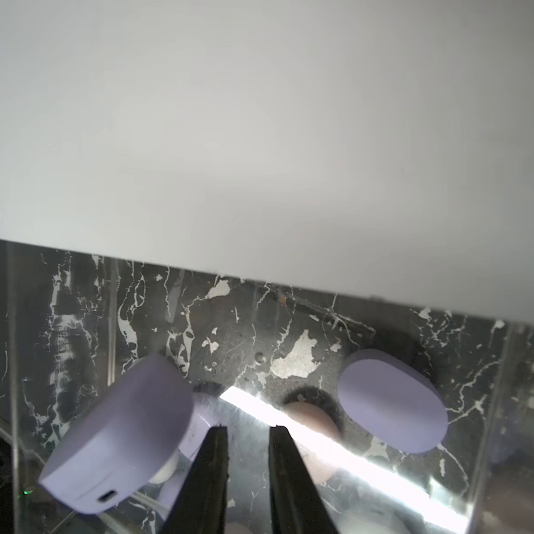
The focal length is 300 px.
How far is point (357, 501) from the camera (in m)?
0.206
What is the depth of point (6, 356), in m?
0.335
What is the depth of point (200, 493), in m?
0.066
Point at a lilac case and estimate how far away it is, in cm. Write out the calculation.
Pixel: (390, 399)
Endpoints: (372, 433), (414, 370)
Size in pixels = √((414 − 372)² + (433 − 370)²) = 76 px
True size ≈ 4.2 cm
Distance from the camera = focal length × true size ÷ size in pixels = 300 × 4.2 ÷ 76 = 16.6 cm
